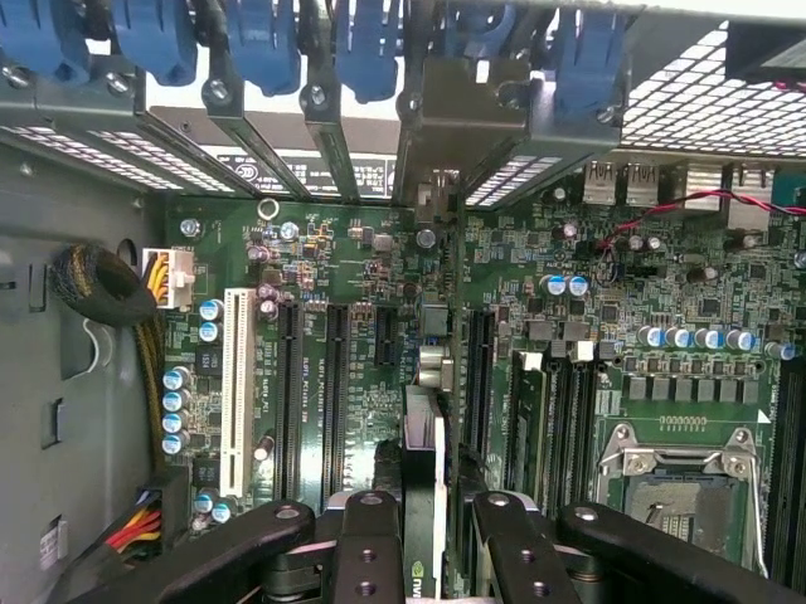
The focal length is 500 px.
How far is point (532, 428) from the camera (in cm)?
21.5
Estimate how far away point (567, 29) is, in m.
0.089
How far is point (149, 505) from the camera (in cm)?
18.9
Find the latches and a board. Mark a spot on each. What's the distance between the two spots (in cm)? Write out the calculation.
Latches: pixel (365, 50), depth ~ 9.1 cm
Board: pixel (316, 253), depth ~ 21.1 cm
Gap across the image ~ 3.8 cm
Depth gap = 21.1 - 9.1 = 12.0 cm
Straight-line distance = sqrt(gap across the image**2 + depth gap**2) = sqrt(3.8**2 + 12.0**2) = 12.6 cm
